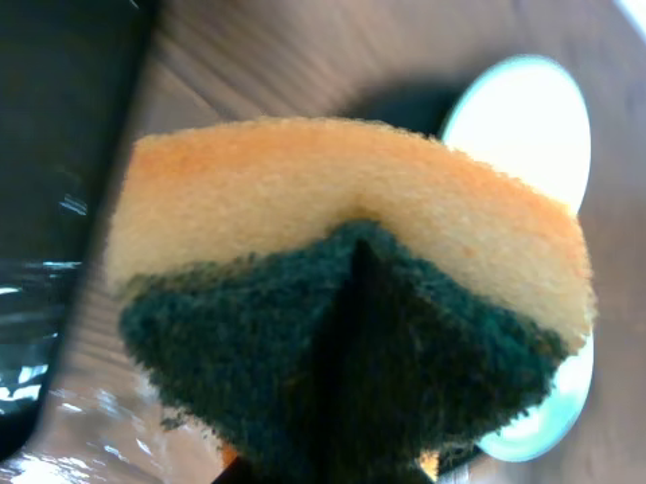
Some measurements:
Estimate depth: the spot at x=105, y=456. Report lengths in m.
about 0.276 metres
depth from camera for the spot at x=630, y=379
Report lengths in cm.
about 61.4 centimetres
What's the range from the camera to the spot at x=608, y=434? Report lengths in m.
about 0.598 metres
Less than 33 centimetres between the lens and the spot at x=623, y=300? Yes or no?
no
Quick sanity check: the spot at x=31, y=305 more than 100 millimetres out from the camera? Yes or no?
yes
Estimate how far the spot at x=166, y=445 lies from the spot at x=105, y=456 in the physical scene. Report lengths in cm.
about 3.7 centimetres
